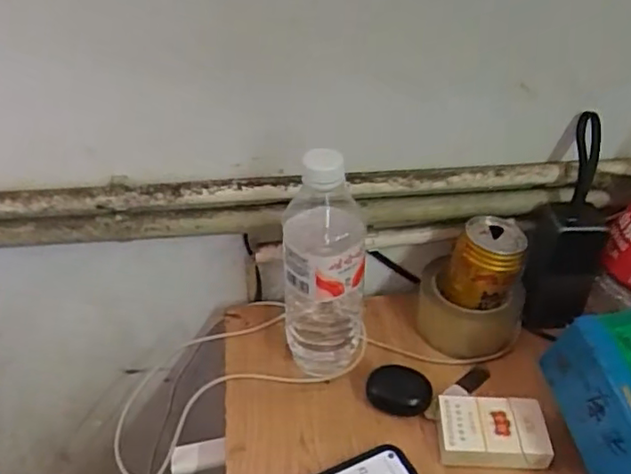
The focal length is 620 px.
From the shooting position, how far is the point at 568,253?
618 mm

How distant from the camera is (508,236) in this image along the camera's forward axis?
1.903 ft

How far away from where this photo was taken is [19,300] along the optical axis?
0.66 m

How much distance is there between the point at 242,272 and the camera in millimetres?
643

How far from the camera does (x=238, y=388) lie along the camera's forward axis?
0.57 m

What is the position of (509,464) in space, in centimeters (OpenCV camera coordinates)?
(15.9, 18.7, 49.8)

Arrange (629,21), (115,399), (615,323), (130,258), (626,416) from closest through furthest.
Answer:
(626,416)
(615,323)
(629,21)
(130,258)
(115,399)

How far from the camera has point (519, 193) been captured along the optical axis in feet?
2.01

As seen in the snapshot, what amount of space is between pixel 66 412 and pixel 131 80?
42.7cm

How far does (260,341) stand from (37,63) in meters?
0.32

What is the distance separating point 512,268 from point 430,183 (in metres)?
0.11

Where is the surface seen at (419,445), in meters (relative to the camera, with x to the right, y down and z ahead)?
(0.089, 0.177, 0.522)

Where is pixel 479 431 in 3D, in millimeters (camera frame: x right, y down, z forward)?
(137, 162, 508)

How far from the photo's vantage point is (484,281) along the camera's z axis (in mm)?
564

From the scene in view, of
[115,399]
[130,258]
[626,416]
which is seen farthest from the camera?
[115,399]

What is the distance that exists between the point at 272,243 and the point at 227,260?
0.05 meters

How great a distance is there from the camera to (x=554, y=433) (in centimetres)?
55.0

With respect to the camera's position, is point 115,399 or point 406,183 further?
point 115,399

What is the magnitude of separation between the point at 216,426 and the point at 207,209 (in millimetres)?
201

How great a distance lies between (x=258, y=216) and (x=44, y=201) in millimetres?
182

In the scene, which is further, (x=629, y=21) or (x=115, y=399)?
(x=115, y=399)

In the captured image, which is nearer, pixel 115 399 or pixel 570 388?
pixel 570 388

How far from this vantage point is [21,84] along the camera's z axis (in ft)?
1.70
